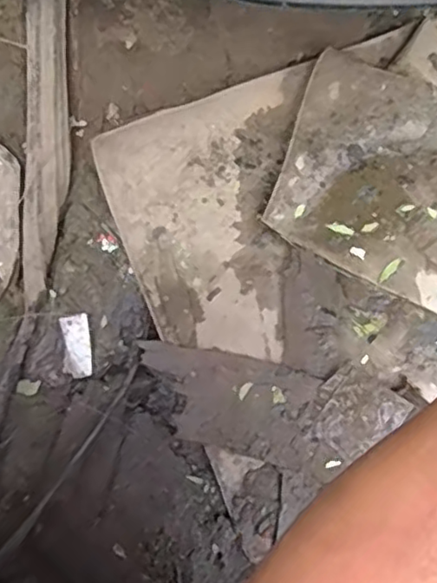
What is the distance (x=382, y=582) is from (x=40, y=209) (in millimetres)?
525

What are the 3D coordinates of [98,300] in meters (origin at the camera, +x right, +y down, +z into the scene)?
(-0.133, 0.010, 0.694)

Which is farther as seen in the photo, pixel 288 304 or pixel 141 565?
pixel 288 304

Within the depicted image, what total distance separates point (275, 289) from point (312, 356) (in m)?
0.083

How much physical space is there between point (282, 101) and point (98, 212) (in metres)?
0.239

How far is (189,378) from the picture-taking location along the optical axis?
2.184ft

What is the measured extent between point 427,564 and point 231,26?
0.618m

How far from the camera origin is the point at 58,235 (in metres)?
0.697

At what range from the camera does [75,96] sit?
2.369 feet

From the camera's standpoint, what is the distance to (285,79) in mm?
710

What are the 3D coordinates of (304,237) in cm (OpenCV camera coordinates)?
(9.5, -6.0, 71.3)

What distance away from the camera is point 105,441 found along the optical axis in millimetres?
654

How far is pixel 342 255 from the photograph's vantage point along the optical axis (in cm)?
71.3

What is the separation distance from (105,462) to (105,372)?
9.4 centimetres

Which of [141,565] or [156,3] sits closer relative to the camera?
[141,565]

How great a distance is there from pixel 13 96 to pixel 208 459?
1.501 feet

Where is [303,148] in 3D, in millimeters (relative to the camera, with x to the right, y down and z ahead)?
(93, -158, 716)

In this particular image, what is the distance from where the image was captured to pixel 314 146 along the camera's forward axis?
2.367 feet

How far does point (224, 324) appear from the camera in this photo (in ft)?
2.273

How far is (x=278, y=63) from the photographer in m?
0.721

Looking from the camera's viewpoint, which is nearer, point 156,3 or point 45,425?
point 45,425
